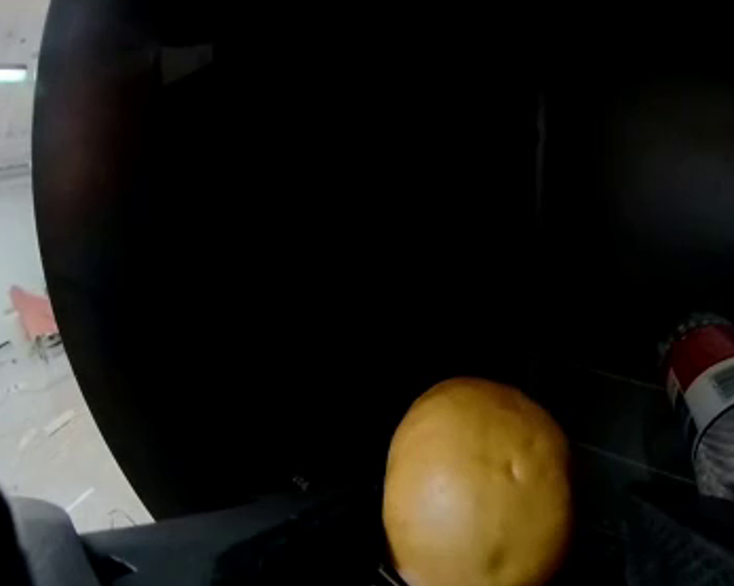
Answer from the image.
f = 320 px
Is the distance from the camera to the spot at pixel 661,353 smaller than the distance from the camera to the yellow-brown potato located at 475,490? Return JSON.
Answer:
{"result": false}
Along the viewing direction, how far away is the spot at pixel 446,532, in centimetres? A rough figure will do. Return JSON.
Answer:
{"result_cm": 7}
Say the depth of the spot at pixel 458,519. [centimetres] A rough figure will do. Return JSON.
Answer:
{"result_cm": 7}
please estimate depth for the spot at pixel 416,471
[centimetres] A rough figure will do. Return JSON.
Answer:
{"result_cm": 7}
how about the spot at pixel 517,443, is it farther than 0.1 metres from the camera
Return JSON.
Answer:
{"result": false}
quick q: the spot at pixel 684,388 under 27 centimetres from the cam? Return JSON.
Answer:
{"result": true}
